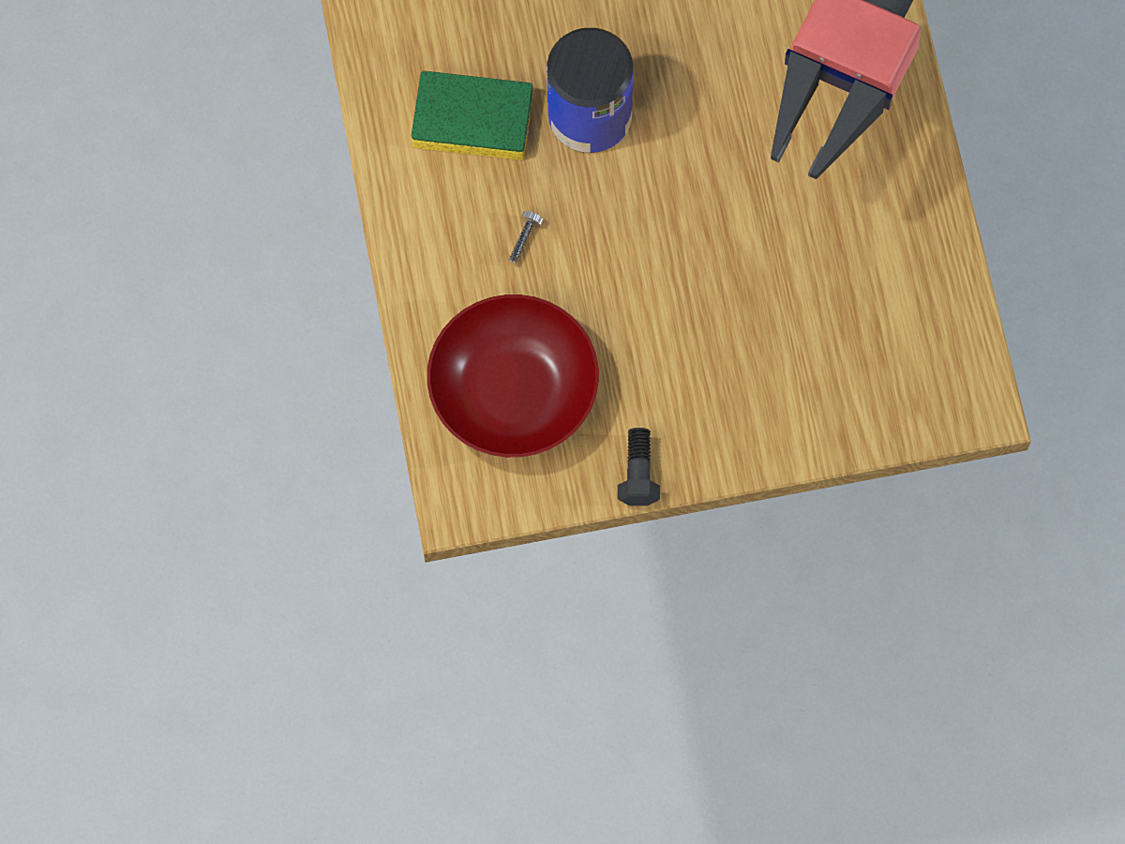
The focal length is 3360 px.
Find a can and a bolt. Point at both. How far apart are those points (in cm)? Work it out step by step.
Can: pixel (590, 89), depth ≈ 286.4 cm
Bolt: pixel (529, 225), depth ≈ 293.1 cm
Gap across the image ≈ 12.4 cm
Depth gap = 293.1 - 286.4 = 6.7 cm
Distance = √(gap across the image² + depth gap²) = √(12.4² + 6.7²) = 14.1 cm
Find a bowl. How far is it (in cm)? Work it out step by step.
Pixel: (513, 375)
Edges: (427, 376), (598, 376)
Apparent size = 598 - 427 = 171 px
Physical size ≈ 14.6 cm
Depth = focal length × physical size / apparent size = 3360 × 14.6 / 171 = 286.9 cm
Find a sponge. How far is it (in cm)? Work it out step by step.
Pixel: (472, 115)
Edges: (416, 108), (528, 121)
Apparent size = √((528 - 416)² + (121 - 108)²) = 113 px
Physical size ≈ 10.0 cm
Depth = focal length × physical size / apparent size = 3360 × 10.0 / 113 = 297.3 cm
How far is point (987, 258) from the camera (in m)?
3.779
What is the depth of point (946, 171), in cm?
295.7
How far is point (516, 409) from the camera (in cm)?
288.8
